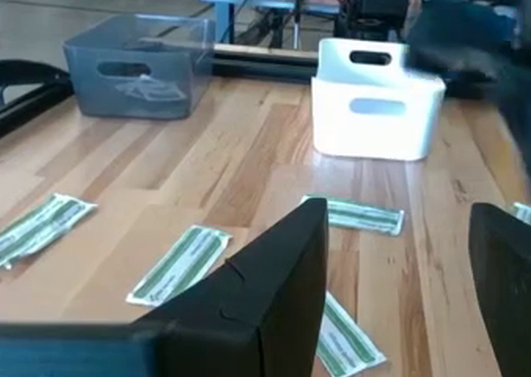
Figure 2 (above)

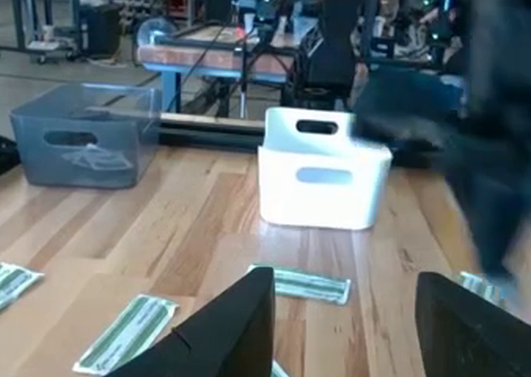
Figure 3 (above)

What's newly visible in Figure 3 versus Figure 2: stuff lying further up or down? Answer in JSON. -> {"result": "up"}
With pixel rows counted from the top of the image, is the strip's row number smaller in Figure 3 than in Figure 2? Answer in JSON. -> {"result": "no"}
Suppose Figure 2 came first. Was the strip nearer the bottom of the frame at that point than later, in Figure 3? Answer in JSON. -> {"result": "no"}
